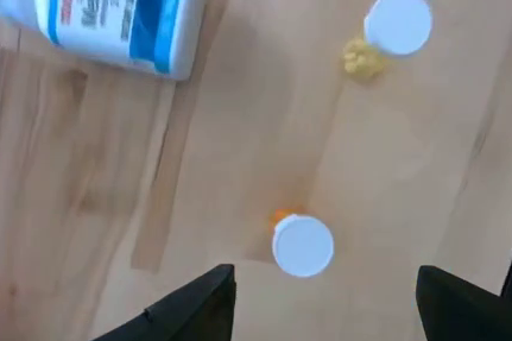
Suppose the small white-capped orange plastic vial seen at (299,242) and the blue-labelled bottle seen at (108,27) trade spots. Would the small white-capped orange plastic vial seen at (299,242) then be the one farther right in the image?
no

An instruction says 'move ___ from the small white-capped orange plastic vial seen at (299,242) to reach the blue-labelled bottle seen at (108,27)' in the camera's view. Which word would make it wrong, right or left?
right

If this photo were rotated 180 degrees, which would then sit nearer the bottom edge, the small white-capped orange plastic vial seen at (299,242) or the blue-labelled bottle seen at (108,27)?
the blue-labelled bottle

